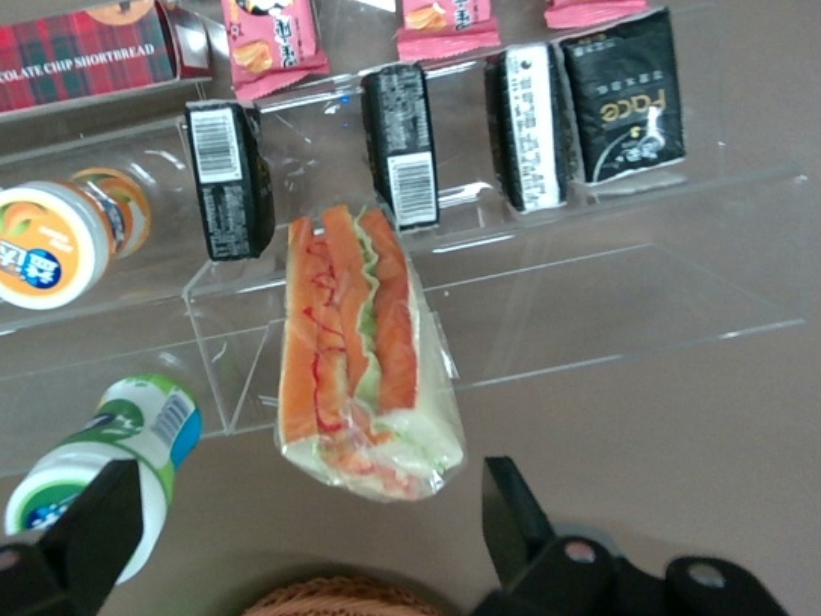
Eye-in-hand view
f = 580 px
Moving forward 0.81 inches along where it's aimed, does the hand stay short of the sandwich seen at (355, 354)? yes
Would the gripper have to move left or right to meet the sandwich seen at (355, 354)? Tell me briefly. The answer is right.
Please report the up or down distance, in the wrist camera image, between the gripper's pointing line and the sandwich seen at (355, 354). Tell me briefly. Shift 0.7 inches up to line up.
